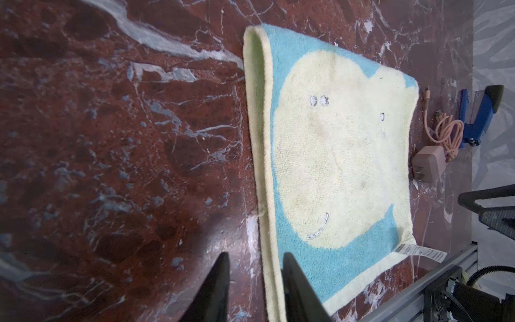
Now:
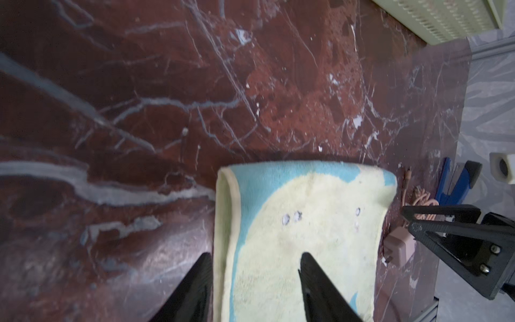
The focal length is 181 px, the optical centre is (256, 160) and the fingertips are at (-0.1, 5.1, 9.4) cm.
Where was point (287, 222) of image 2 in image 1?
[315, 104]
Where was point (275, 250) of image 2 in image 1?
[308, 130]
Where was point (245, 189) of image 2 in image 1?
[273, 41]
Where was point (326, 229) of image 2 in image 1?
[353, 125]
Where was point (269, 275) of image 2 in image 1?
[305, 155]
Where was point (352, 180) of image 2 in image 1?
[373, 75]
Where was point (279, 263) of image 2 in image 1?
[313, 145]
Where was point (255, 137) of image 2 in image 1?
[273, 16]
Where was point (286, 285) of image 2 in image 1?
[322, 169]
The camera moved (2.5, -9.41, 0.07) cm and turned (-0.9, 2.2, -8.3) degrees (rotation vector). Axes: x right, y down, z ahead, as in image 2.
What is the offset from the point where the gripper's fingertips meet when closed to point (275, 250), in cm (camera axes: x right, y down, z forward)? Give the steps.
Match in image 1: (308, 130)
Lens distortion: small
With the camera's turn undone = (308, 130) rotated by (0.9, -2.2, 8.3) degrees = (305, 135)
Parallax in y = 135 - 250 = -115 px
Pixels from centre = 135 - 160 = -25 px
Depth = (focal length * move down - pixels from centre * move ahead) / parallax = (181 * (-9.41) - (-25) * 0.07) / (-115) = (-1703.21 - (-1.75)) / (-115) = -1701.46 / (-115) = 14.8 cm
Right of the camera ≈ 1.6 cm
Down from the camera ≈ 6.9 cm
Offset = (right, down, depth) - fingertips = (1.6, 6.9, 14.8) - (-0.1, 5.1, 9.4) = (1.7, 1.8, 5.4) cm
Is that point where the fingertips would close? no
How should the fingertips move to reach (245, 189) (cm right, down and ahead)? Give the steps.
Match in image 1: (273, 41)
Lens distortion: small
With the camera's turn undone = (273, 41) rotated by (0.9, -2.2, 8.3) degrees = (283, 41)
Parallax in y = 41 - 189 = -148 px
Pixels from centre = 41 - 160 = -119 px
Depth = (focal length * move down - pixels from centre * move ahead) / parallax = (181 * (-9.41) - (-119) * 0.07) / (-148) = (-1703.21 - (-8.33)) / (-148) = -1694.88 / (-148) = 11.5 cm
Right of the camera = (x - centre x) * depth / focal length = (245 - 256) * 11.5 / 181 = -0.7 cm
Down from the camera = (y - centre y) * depth / focal length = (189 - 160) * 11.5 / 181 = 1.8 cm
Offset = (right, down, depth) - fingertips = (-0.7, 1.8, 11.5) - (-0.1, 5.1, 9.4) = (-0.6, -3.3, 2.1) cm
Is that point where the fingertips would close? no
